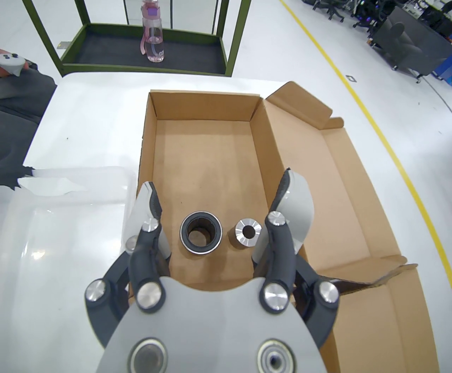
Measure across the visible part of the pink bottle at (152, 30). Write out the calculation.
True size ~ 7.5 cm
Edge pixels: (143, 31), (162, 30)
Apparent size = sqrt((162 - 143)**2 + (31 - 30)**2) = 19 px
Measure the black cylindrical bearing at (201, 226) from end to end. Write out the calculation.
True size ~ 5.1 cm
Edge pixels: (201, 211), (201, 254)
Apparent size = 254 - 211 = 43 px
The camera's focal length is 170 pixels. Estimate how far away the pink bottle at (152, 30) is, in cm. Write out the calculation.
Depth = focal length * true size / apparent size = 170 * 7.5 / 19 = 67.1 cm
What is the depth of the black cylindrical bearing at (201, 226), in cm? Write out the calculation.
Depth = focal length * true size / apparent size = 170 * 5.1 / 43 = 20.2 cm
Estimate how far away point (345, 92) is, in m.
1.624
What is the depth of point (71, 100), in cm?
35.1
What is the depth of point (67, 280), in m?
0.221
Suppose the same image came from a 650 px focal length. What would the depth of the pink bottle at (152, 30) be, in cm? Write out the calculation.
Depth = focal length * true size / apparent size = 650 * 7.5 / 19 = 256.6 cm
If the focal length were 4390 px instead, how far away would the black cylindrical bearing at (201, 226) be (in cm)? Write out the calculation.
Depth = focal length * true size / apparent size = 4390 * 5.1 / 43 = 520.7 cm
